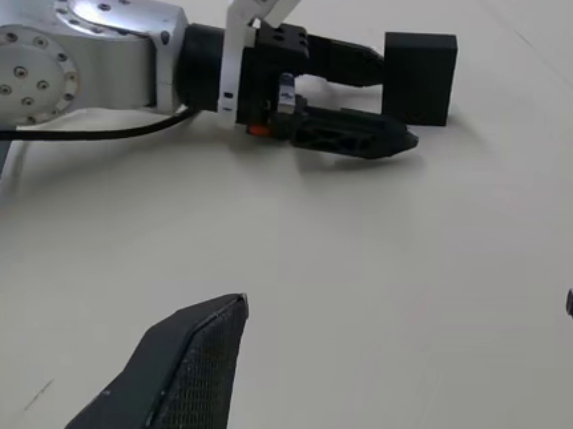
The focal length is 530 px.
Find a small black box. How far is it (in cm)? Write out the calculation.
Pixel: (420, 61)
Edge pixels: (416, 124), (421, 33)
Span in pixels = √((421 - 416)² + (124 - 33)²) = 91 px
Physical span ≈ 5.5 cm
Distance from the camera = focal length · physical span / span in pixels = 530 · 5.5 / 91 = 32.0 cm
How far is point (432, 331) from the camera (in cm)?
23.8
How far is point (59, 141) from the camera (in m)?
0.337
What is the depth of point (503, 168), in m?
0.323
